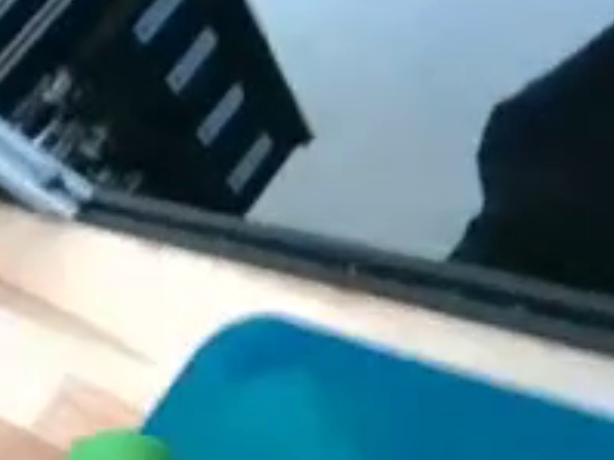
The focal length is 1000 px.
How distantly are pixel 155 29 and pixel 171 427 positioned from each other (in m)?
0.390

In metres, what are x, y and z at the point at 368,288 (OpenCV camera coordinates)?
(0.020, 0.021, 0.362)

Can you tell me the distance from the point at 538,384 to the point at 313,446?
0.067m

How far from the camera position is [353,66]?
1.823 meters

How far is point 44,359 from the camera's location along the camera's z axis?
400 millimetres

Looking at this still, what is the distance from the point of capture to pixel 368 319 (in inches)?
13.86

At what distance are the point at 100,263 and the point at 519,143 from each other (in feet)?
0.966

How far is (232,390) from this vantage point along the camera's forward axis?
28.2cm

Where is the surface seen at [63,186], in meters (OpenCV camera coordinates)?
(-0.115, -0.021, 0.466)

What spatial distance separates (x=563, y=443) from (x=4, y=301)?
28.0 centimetres

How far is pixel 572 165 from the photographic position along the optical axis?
59.4 cm

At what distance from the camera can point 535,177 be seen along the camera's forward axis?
60.5 cm

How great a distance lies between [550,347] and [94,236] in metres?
0.210

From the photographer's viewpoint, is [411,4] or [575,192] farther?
[411,4]

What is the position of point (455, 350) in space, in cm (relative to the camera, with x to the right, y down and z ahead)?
(4.5, 3.9, 33.0)

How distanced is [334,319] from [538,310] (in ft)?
0.218

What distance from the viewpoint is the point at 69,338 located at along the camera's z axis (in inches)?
15.88

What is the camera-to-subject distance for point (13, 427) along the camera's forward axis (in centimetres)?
37.9

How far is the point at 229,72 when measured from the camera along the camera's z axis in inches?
25.95
